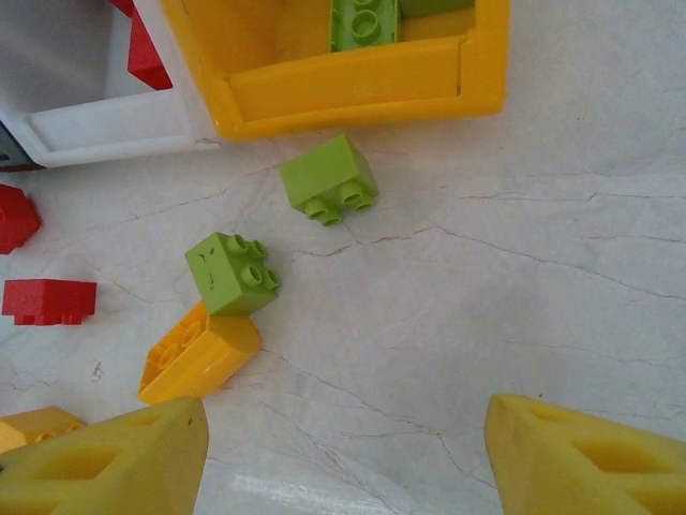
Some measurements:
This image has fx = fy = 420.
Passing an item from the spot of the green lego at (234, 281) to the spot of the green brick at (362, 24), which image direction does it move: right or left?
right
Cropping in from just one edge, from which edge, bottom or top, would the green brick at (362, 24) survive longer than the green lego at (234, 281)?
bottom
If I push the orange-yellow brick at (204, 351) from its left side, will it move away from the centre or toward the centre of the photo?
toward the centre
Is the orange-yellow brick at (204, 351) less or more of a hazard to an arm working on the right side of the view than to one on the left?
less
